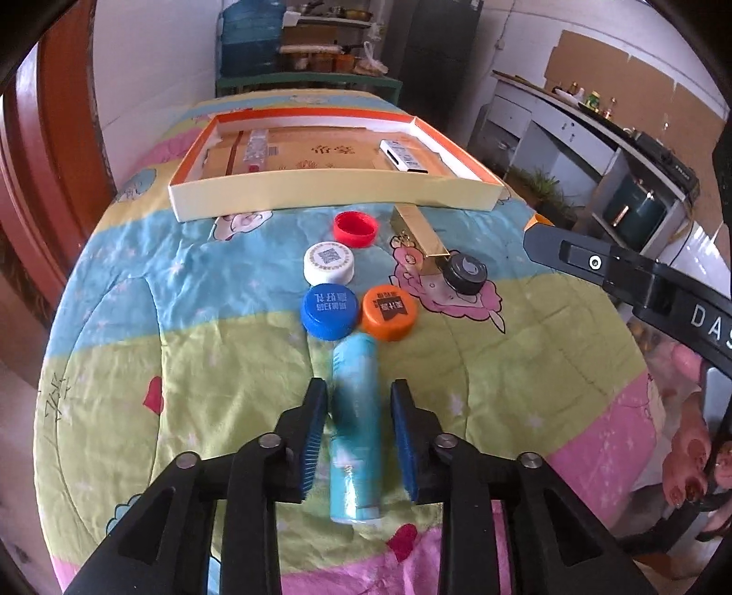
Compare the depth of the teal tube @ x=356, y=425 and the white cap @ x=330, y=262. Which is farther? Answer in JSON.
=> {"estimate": "white cap"}
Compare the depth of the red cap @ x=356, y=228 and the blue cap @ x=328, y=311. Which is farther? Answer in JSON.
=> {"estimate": "red cap"}
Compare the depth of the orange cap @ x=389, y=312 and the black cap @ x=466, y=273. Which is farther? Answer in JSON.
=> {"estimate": "black cap"}
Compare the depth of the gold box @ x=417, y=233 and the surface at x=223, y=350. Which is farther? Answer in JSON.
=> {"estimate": "gold box @ x=417, y=233"}
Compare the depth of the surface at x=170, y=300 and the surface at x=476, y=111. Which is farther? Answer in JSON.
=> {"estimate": "surface at x=476, y=111"}
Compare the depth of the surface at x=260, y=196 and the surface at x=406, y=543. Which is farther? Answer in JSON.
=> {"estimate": "surface at x=260, y=196"}
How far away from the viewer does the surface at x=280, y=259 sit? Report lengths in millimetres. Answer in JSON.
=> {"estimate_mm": 170}
